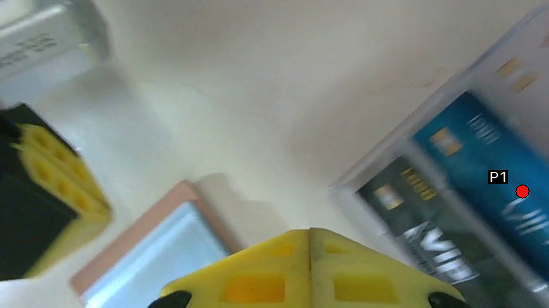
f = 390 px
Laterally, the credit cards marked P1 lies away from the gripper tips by 3.2 in right.
